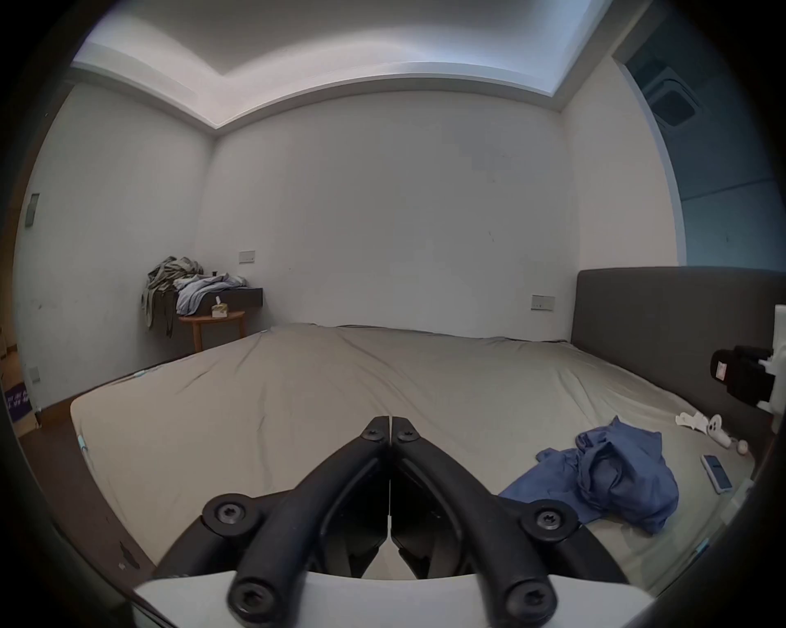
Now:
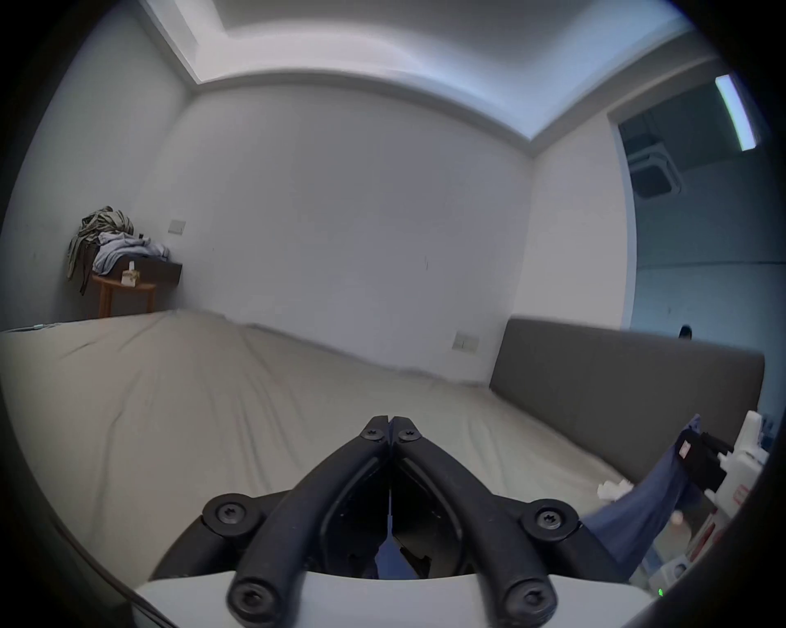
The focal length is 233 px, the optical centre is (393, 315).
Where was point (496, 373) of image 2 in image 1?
[575, 327]
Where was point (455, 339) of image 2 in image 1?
[532, 302]
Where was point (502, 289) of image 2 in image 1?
[565, 245]
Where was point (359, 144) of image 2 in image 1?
[395, 140]
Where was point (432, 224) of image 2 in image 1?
[485, 198]
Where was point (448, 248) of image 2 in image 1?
[506, 217]
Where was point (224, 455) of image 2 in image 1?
hidden
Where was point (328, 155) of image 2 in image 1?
[370, 158]
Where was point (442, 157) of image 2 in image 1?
[475, 132]
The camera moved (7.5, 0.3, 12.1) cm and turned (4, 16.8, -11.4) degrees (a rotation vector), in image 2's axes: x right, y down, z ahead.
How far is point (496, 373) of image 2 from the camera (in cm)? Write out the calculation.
Match in image 1: (575, 327)
Lens distortion: too large to triangulate
Depth by eye: about 138.2 cm
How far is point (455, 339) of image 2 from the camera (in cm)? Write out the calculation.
Match in image 1: (532, 302)
Lens distortion: too large to triangulate
Depth by eye: about 144.5 cm
